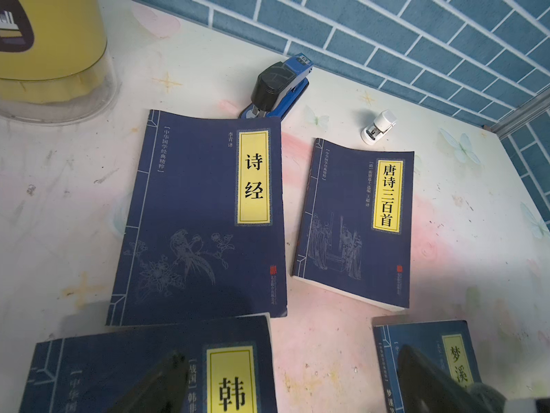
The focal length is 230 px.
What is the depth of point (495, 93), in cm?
52.7
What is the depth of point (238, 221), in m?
0.209
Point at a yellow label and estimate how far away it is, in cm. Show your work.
Position in the image: (229, 369)
Edge pixels: (207, 380), (255, 379)
Apparent span = √((255 − 207)² + (380 − 379)²) = 48 px
Real span ≈ 2.7 cm
Depth = focal length × real span / apparent span = 230 × 2.7 / 48 = 12.9 cm
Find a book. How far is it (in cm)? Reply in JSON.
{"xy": [202, 265], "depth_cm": 18.9}
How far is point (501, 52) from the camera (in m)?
0.437
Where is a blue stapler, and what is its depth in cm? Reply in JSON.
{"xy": [282, 82], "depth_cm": 24.2}
